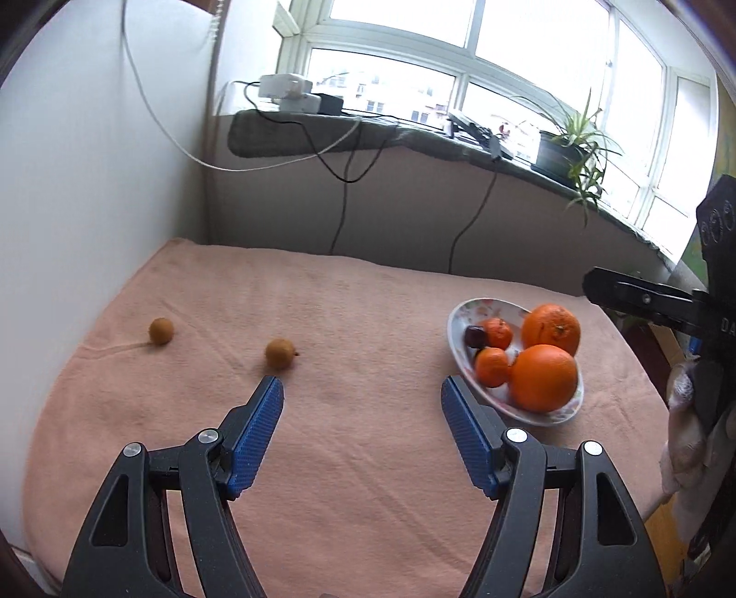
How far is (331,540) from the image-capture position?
132 millimetres

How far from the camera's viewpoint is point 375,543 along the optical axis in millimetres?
135

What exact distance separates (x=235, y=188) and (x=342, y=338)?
374 millimetres

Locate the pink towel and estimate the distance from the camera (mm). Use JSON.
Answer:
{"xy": [345, 294], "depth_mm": 333}

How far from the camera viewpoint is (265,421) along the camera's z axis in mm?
91

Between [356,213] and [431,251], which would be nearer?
[356,213]

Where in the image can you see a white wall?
(92, 184)

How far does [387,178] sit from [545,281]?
0.48 m

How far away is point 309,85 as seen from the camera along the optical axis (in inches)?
15.54

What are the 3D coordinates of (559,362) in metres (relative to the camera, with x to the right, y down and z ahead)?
(0.167, 0.048, 0.195)

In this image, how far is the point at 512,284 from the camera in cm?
44.2

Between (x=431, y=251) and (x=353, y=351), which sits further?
(x=431, y=251)

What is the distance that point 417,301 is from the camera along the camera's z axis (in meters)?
0.35

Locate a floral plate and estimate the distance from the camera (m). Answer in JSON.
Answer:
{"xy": [464, 313], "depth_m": 0.304}

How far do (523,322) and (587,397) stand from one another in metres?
0.14

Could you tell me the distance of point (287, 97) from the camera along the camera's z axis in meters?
0.39

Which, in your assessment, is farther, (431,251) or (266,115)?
(431,251)

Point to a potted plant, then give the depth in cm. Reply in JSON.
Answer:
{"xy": [575, 138], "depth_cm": 40.3}

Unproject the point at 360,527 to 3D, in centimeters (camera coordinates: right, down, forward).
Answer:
(-0.1, 14.4, 14.3)

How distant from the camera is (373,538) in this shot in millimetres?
138

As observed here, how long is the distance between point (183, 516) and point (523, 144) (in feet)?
5.10
